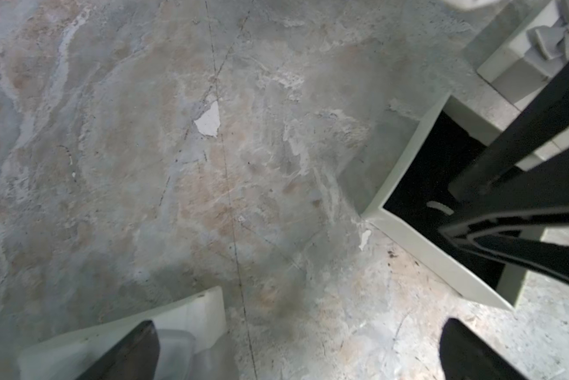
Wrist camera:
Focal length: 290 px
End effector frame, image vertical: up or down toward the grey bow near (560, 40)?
Up.
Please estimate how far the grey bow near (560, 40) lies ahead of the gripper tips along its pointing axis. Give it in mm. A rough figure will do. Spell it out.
One hundred twenty-two millimetres.
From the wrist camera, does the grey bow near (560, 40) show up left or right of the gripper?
Right.
